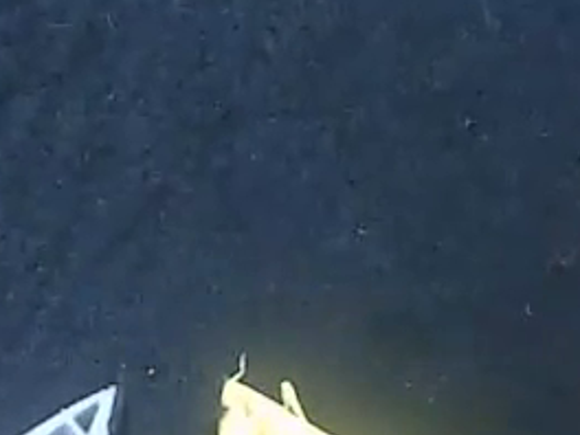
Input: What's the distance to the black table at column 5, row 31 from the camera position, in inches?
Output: 7
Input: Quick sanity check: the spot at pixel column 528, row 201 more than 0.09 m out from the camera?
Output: Yes.
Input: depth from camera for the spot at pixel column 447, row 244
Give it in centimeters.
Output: 18
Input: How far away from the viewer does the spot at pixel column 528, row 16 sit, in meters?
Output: 0.21
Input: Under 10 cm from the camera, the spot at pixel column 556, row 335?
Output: No.
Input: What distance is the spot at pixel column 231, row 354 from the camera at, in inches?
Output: 7
